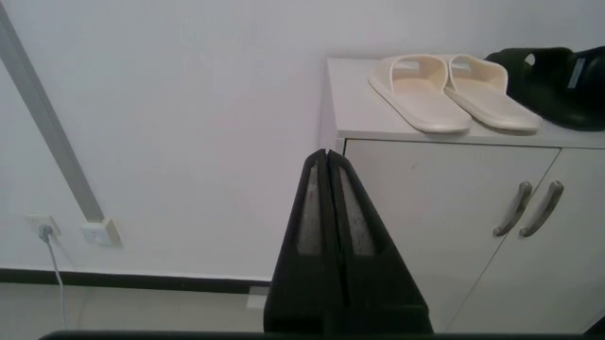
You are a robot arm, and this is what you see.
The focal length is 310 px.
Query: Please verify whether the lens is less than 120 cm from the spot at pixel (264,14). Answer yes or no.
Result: Yes.
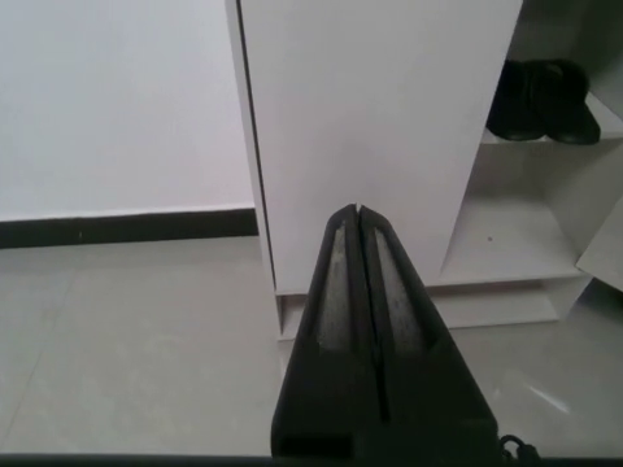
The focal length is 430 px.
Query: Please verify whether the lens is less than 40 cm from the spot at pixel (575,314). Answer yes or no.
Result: No.
